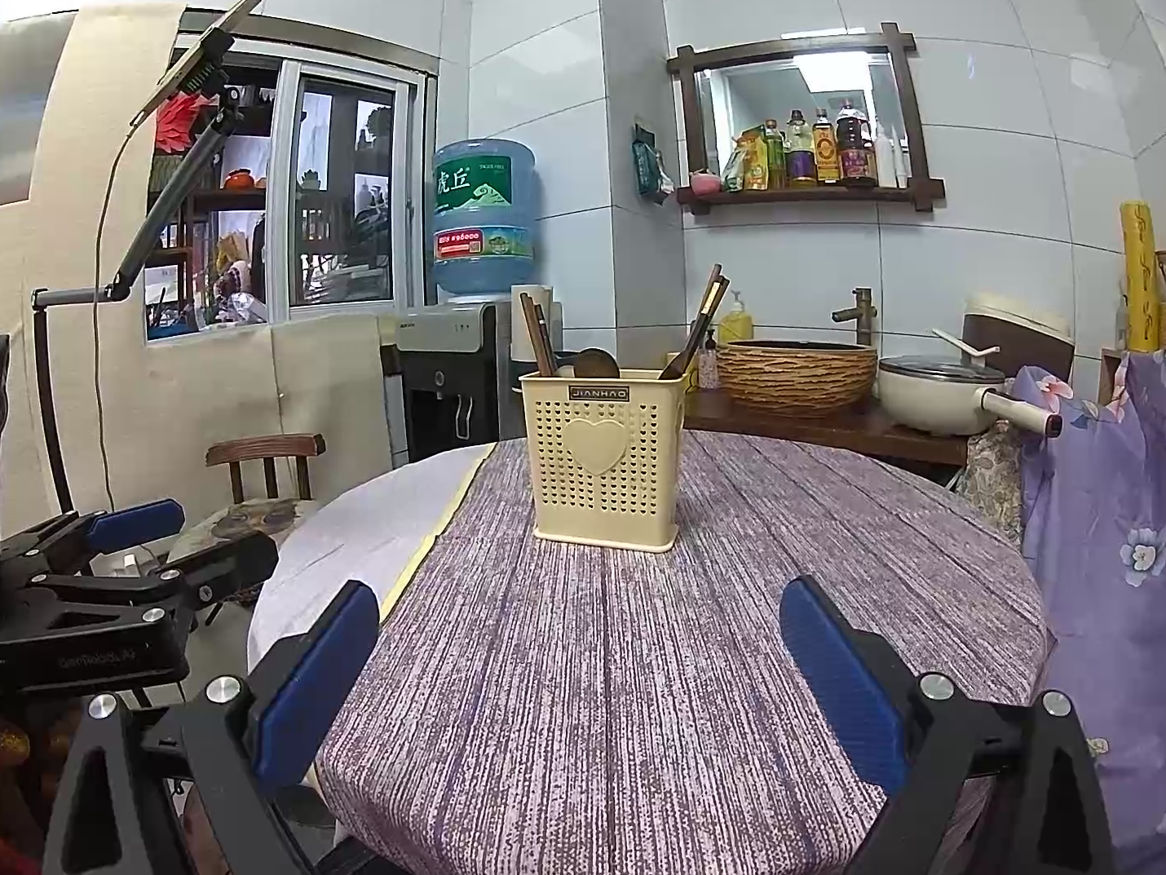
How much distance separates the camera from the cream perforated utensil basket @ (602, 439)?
424mm
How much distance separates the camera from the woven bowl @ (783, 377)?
925mm
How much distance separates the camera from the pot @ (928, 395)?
727mm
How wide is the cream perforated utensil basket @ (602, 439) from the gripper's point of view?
133mm
